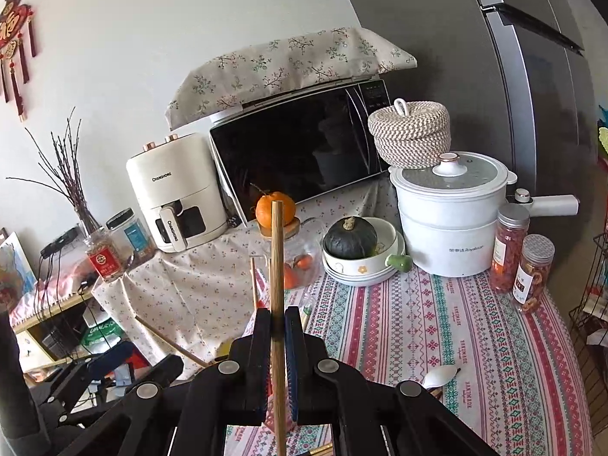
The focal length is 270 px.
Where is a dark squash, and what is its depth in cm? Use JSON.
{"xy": [352, 237], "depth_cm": 47.0}
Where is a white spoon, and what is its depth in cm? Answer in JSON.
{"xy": [441, 375], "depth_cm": 27.3}
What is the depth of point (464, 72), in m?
0.41
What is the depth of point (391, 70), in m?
0.48
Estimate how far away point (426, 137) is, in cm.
37.6
